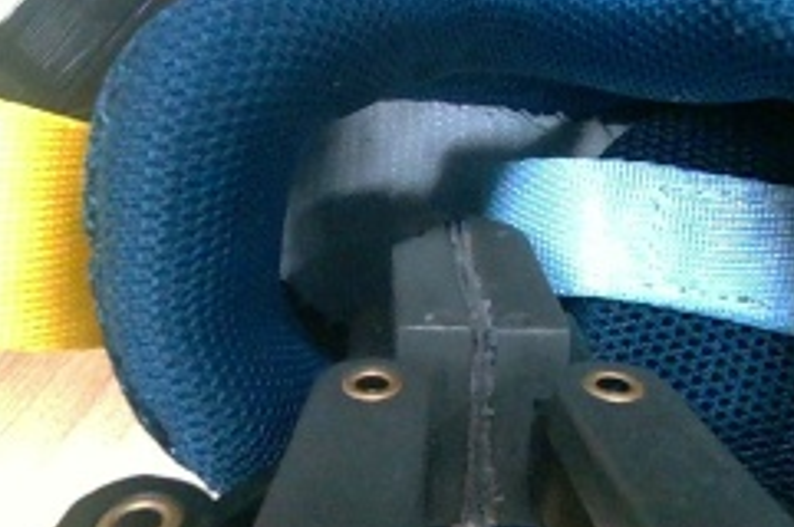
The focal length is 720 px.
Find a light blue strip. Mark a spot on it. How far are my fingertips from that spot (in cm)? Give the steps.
Where the fingertips would meet: at (436, 255), depth ≈ 10.8 cm
Light blue strip: at (736, 248), depth ≈ 12.3 cm
Ahead = object depth − fingertip depth = 12.3 − 10.8 = 1.5 cm
Right of the fingertips ≈ 5.2 cm
Down from the fingertips ≈ -0.2 cm
Straight-line distance = √(ahead² + right² + down²) = √(1.5² + 5.2² + (-0.2)²) = 5.4 cm
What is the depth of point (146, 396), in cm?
9.5
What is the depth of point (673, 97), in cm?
10.3
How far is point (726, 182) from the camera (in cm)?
12.5
